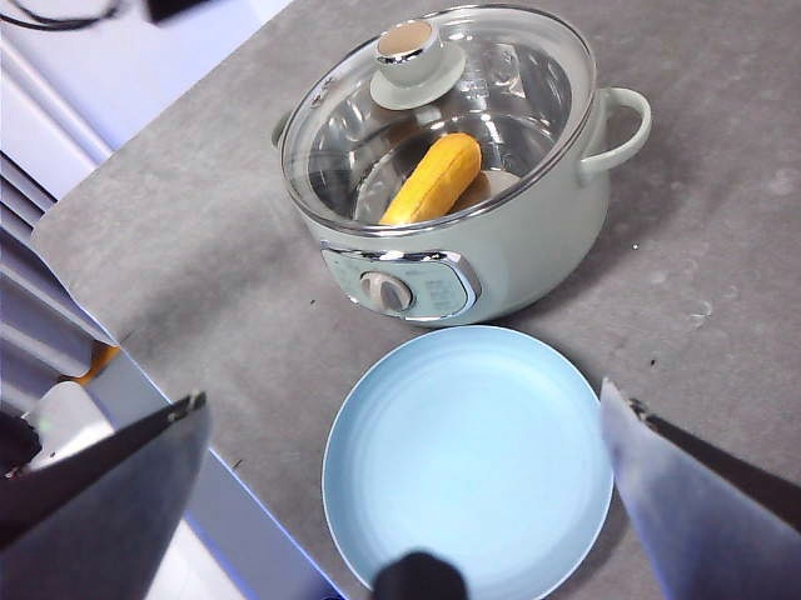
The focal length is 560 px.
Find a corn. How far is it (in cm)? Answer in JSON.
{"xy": [448, 165], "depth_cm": 45.5}
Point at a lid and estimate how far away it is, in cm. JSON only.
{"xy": [502, 74], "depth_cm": 47.5}
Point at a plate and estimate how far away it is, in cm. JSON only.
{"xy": [466, 455], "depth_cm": 39.8}
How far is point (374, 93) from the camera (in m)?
0.40
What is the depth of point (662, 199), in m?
0.47
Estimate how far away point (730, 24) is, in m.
0.56
